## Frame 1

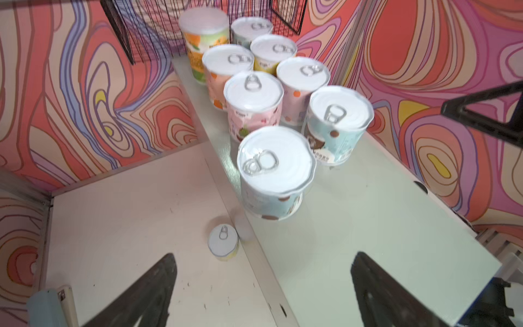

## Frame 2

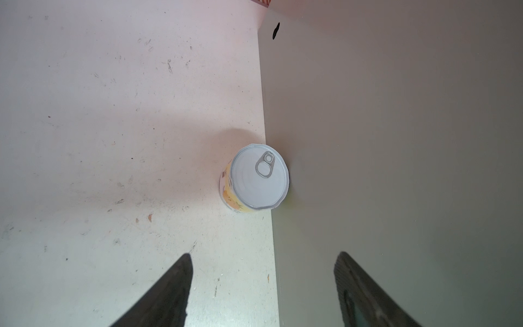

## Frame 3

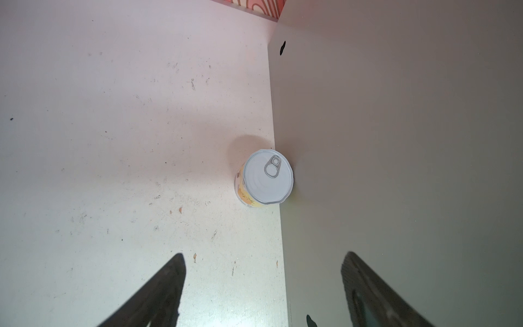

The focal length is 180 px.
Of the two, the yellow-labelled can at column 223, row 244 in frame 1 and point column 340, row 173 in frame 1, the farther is the yellow-labelled can at column 223, row 244 in frame 1.
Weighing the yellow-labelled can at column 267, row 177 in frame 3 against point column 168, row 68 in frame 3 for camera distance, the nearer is the yellow-labelled can at column 267, row 177 in frame 3.
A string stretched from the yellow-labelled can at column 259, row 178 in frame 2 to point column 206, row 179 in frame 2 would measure 80 mm.
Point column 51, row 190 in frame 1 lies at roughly 595 mm from the camera.
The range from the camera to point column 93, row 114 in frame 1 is 511 mm.
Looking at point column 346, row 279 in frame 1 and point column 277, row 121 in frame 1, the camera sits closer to point column 346, row 279 in frame 1.
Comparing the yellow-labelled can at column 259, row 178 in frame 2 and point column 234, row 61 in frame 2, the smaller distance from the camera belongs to the yellow-labelled can at column 259, row 178 in frame 2.
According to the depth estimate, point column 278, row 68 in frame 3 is 344 mm from the camera.
